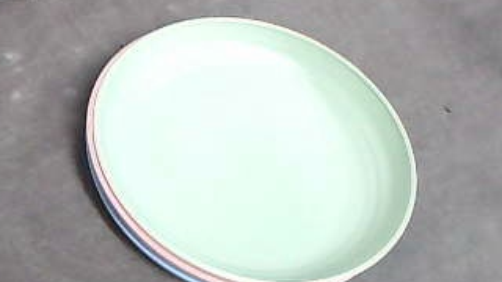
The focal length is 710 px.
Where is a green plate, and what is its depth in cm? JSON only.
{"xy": [254, 152], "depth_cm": 46.6}
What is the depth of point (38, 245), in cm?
40.5
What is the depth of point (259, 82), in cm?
49.4
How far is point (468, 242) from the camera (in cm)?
48.8
